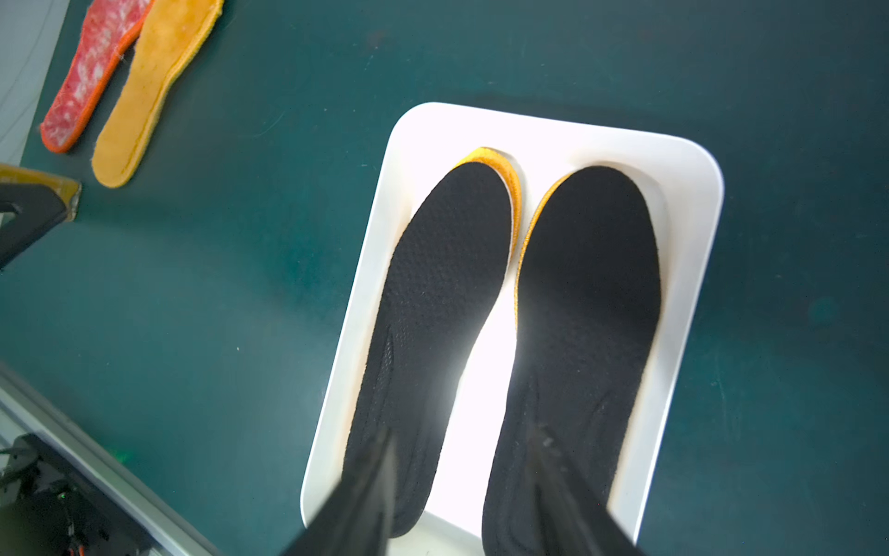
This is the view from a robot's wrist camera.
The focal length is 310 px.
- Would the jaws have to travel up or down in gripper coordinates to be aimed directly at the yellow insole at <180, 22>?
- Move up.
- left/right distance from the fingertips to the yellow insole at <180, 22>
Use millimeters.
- Close to 271 mm left.
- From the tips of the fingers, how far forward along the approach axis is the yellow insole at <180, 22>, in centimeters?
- The yellow insole at <180, 22>: 31.5 cm.
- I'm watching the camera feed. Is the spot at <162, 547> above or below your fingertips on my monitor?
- In the photo, the spot at <162, 547> is below the fingertips.
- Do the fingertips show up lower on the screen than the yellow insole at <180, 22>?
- Yes.
